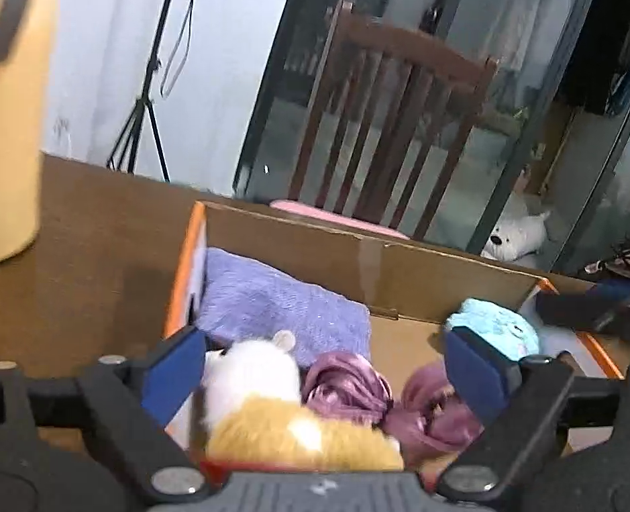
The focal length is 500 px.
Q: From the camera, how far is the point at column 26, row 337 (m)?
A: about 0.290 metres
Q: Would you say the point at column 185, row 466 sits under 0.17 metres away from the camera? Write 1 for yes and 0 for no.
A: 1
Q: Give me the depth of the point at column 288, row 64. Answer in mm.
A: about 1832 millimetres
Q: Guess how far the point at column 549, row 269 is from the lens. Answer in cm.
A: about 249.1 centimetres
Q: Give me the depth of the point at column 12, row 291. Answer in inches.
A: about 12.5 inches
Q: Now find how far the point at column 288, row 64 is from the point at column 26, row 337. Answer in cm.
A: about 173.5 centimetres
